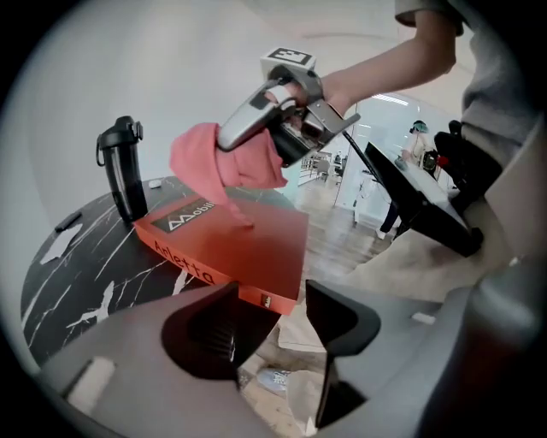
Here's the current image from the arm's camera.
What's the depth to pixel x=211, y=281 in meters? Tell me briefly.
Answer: Depth: 0.118 m.
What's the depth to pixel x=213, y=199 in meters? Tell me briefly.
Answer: Depth: 0.152 m.
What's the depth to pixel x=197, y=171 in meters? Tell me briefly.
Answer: Depth: 0.134 m.
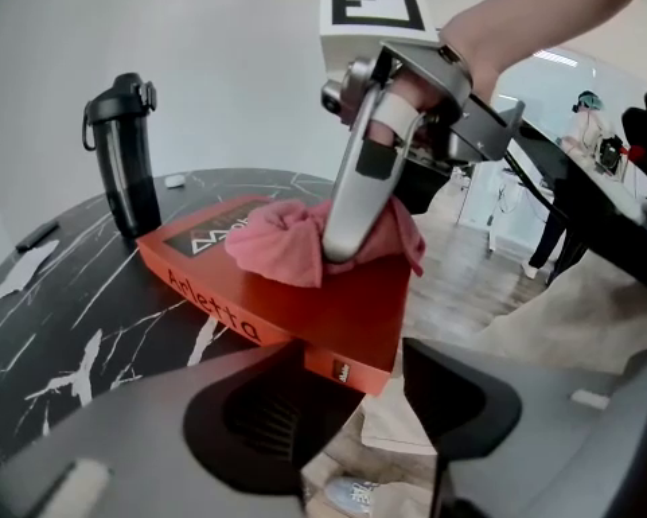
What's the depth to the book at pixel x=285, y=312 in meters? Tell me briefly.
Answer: Depth: 0.119 m.
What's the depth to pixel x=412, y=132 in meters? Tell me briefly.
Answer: Depth: 0.098 m.
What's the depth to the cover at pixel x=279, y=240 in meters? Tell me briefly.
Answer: Depth: 0.117 m.
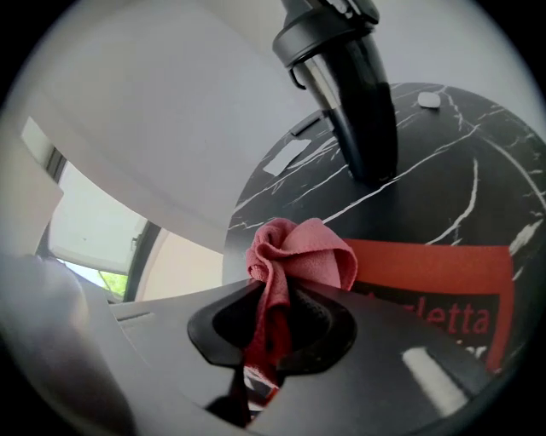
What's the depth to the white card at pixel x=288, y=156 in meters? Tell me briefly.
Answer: Depth: 0.326 m.
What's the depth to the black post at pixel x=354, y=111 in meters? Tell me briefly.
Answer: Depth: 0.084 m.
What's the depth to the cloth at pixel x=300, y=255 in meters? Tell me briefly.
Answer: Depth: 0.104 m.
